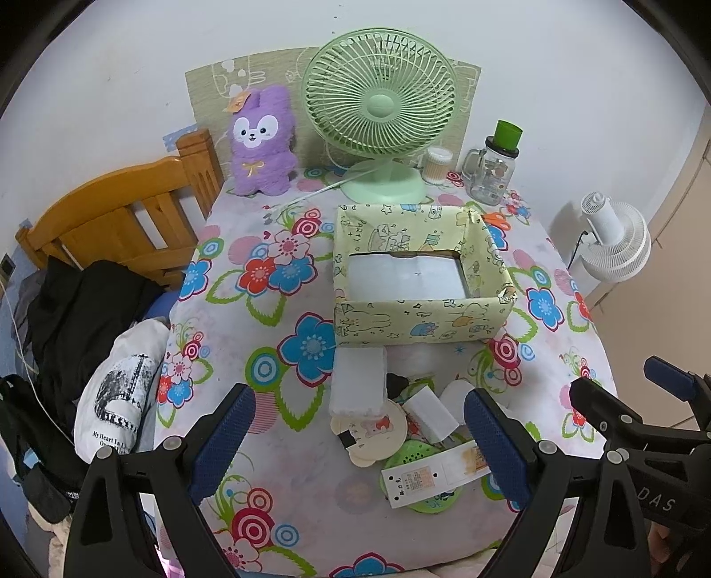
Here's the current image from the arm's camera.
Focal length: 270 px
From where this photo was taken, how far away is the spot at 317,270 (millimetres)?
about 397 mm
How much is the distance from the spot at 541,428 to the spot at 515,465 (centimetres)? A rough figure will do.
about 31 cm
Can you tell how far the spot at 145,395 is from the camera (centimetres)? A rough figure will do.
about 40 cm
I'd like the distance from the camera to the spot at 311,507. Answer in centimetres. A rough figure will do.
about 23 cm
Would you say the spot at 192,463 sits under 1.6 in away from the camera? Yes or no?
no
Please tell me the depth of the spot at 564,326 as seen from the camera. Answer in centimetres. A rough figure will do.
about 36 cm
